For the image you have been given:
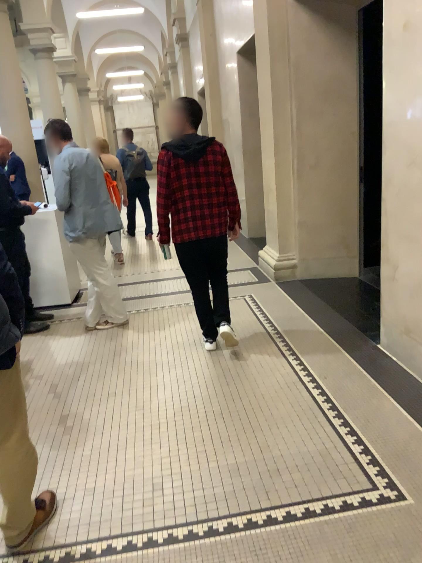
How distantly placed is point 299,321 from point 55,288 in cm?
247

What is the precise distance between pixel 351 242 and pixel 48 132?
3.10m

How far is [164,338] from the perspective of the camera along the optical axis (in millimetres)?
3826

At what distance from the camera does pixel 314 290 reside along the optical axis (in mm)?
4598

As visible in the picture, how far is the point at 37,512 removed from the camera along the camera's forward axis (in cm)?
199

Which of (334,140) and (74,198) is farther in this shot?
(334,140)

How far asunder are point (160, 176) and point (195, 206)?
0.31 m

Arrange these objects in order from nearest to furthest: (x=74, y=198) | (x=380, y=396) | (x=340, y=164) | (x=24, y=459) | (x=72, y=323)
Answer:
(x=24, y=459)
(x=380, y=396)
(x=74, y=198)
(x=72, y=323)
(x=340, y=164)

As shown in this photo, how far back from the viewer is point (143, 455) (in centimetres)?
236

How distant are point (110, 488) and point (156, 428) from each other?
471mm

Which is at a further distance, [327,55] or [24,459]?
[327,55]

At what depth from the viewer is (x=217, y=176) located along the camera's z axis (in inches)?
123

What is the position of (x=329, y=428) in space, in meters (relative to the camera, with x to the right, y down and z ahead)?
(0.61, 0.77, 2.43)

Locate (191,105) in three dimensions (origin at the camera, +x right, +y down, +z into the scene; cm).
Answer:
(-14, -115, 310)

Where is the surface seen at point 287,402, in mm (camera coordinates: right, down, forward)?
(441, 710, 2717)

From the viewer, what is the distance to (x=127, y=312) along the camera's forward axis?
14.6 ft

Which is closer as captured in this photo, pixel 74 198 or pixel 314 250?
pixel 74 198

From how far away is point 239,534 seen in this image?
1.84 metres

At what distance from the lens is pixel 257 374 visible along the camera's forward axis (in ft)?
10.2

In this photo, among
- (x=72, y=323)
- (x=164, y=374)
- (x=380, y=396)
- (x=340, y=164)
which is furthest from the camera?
(x=340, y=164)

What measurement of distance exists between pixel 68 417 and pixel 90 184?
6.07ft

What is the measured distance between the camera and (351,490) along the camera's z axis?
2.00 m

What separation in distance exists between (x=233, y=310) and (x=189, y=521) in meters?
2.56
